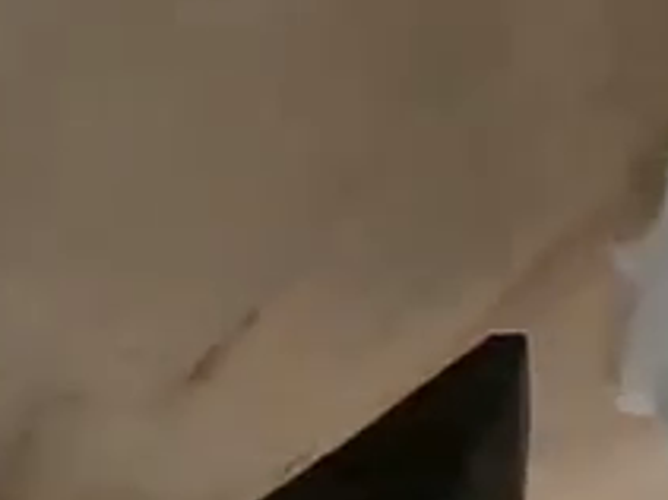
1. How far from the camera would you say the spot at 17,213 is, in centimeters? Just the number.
12.0
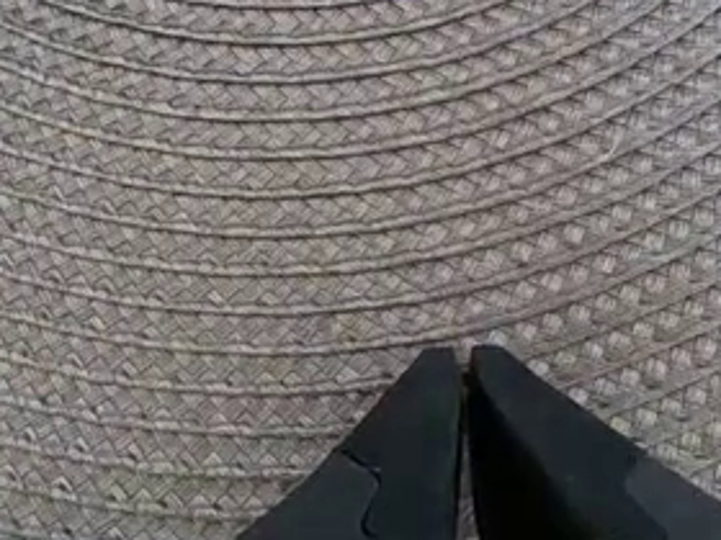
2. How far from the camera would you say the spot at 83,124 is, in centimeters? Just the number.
11.7
